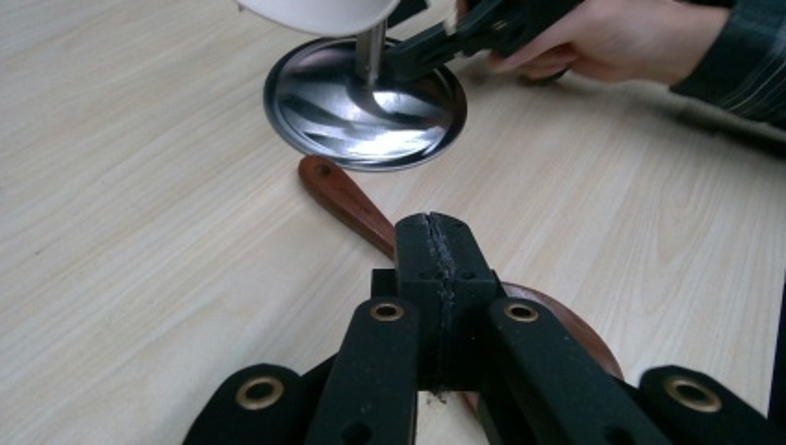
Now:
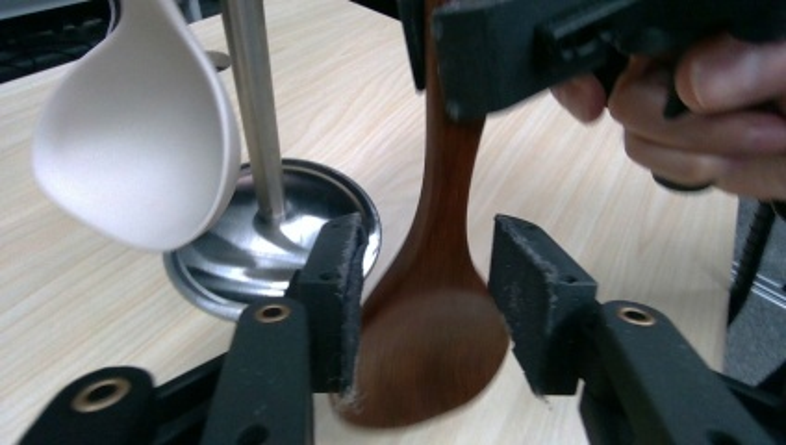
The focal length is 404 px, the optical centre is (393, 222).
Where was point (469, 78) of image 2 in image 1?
moved
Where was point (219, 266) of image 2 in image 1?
[322, 121]
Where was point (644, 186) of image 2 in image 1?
hidden
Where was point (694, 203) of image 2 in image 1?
hidden
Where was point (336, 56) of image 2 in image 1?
out of view
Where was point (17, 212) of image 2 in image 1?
[122, 71]
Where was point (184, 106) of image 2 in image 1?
out of view
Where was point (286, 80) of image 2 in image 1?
out of view
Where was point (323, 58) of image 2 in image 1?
out of view
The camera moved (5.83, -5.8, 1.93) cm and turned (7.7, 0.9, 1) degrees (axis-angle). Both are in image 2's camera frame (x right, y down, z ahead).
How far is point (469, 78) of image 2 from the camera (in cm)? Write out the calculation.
Match in image 1: it moved, so can't triangulate
Depth by eye ≈ 8.4 cm
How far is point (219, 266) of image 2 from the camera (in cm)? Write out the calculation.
Match in image 1: (322, 121)
Lens distortion: small
Without the rotation = (322, 121) rotated by (-7.7, -0.9, -1) degrees = (316, 178)
Parallax in x = 316 - 219 = 97 px
Pixels from centre = 316 - 393 = -77 px
Depth = (focal length * move right - pixels from centre * move ahead) / parallax = (404 * 5.83 - (-77) * 1.93) / 97 = (2355.32 - (-148.61)) / 97 = 2503.93 / 97 = 25.8 cm
